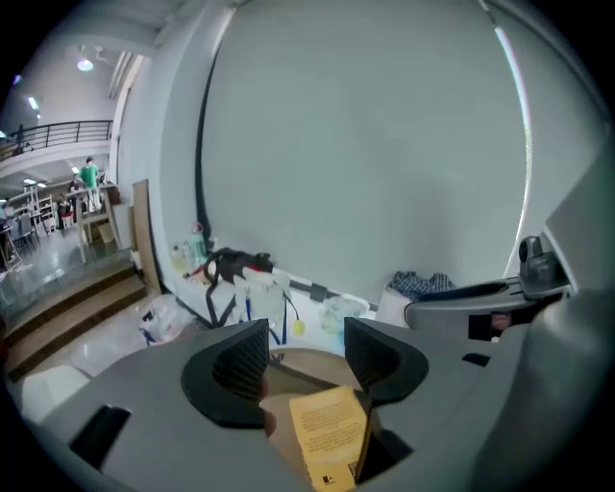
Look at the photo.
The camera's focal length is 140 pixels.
[request] checking depth order, the spot at [305, 300] or the spot at [430, 210] nearer the camera?
[reply] the spot at [430, 210]
[request] How much distance separates the camera from the spot at [187, 244]?
[reply] approximately 77.5 cm
[request] Depth to the spot at [405, 248], please.
[reply] approximately 49.1 cm
[request] Could you estimate how far the spot at [254, 280] is from the camera?
[reply] approximately 55.9 cm
[request] Give the depth of the spot at [347, 222] relative to the camera.
[reply] approximately 55.0 cm
[request] Depth reading at the spot at [317, 196]?
[reply] approximately 56.4 cm
